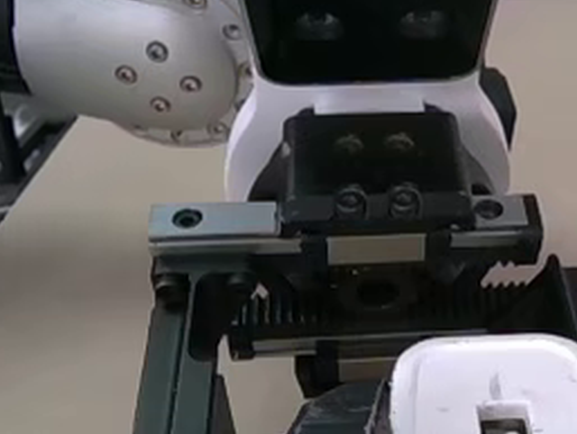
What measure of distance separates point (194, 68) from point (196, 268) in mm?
90

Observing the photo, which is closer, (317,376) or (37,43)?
(317,376)

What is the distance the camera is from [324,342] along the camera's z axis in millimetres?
183

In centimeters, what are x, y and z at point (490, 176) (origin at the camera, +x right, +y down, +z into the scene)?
(4.4, -0.9, 19.0)

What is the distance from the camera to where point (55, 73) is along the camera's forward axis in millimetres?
256

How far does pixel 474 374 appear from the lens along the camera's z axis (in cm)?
8.9

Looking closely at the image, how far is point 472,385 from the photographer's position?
88mm

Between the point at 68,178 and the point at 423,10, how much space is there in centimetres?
28.6

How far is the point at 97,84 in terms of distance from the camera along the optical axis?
254mm

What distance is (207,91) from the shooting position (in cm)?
25.1

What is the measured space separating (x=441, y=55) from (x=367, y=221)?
0.033 metres

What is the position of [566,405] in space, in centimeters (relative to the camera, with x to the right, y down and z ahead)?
(2.7, 1.8, 8.3)

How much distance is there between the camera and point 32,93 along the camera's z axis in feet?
0.877

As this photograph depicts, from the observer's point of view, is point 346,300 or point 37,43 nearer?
point 346,300

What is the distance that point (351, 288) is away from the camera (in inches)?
7.06

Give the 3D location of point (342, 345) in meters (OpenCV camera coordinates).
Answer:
(0.011, 0.027, 0.183)

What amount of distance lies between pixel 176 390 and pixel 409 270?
0.051 meters

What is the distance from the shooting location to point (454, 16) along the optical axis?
15.1cm

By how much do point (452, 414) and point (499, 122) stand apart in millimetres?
125

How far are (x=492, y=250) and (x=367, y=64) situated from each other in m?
0.042
